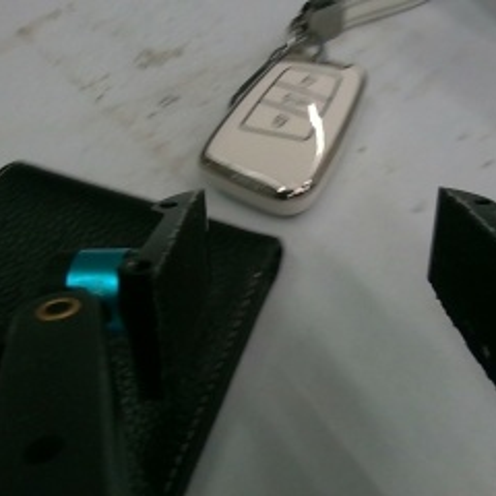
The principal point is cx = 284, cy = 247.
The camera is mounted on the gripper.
Taking the camera as the origin, where is the black leather wallet? Express it as x, y, z in millimetres along x right, y up, z backward.
=> -79, 10, -146
Roughly where is the key fob relative to the camera, in millimetres? Use x right, y up, z backward for the axes and give x, y, z.
=> -3, 34, -144
